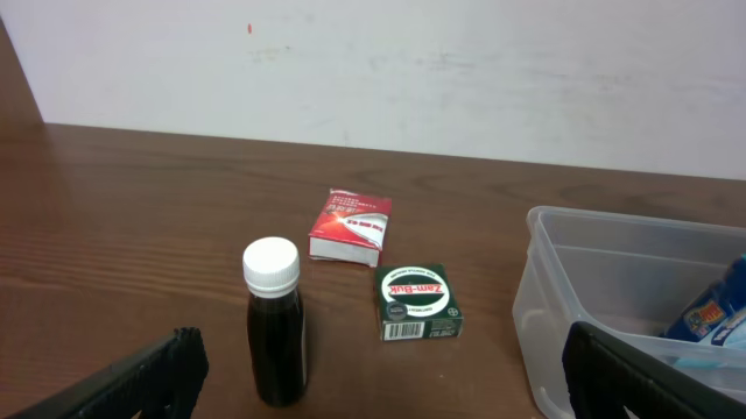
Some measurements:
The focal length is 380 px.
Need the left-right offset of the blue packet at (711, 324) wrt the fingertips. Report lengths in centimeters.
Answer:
right: 22.4 cm
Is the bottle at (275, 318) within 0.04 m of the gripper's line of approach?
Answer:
no
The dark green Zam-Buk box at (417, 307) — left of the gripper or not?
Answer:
no
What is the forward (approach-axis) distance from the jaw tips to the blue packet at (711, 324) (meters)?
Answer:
about 0.121 m
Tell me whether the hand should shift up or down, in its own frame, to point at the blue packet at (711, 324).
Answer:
down
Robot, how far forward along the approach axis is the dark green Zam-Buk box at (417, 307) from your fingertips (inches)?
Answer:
about 6.3 in
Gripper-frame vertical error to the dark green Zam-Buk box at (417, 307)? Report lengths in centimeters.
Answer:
down: 12.6 cm
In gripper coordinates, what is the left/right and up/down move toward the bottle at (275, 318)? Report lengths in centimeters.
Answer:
left: 5.5 cm and down: 7.2 cm
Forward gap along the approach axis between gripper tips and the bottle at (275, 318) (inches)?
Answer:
about 3.5 in
